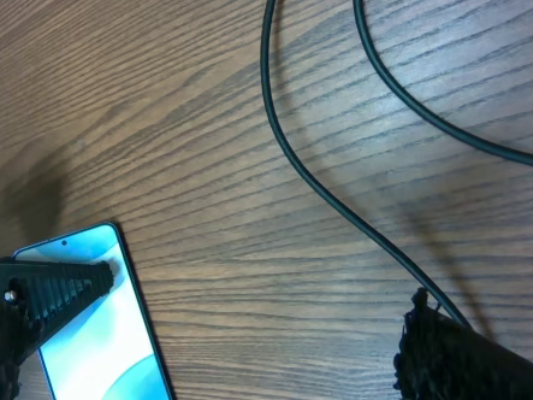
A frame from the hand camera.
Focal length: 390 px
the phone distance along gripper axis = 14.8 centimeters
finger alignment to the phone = 9.2 centimeters left / 18.4 centimeters down
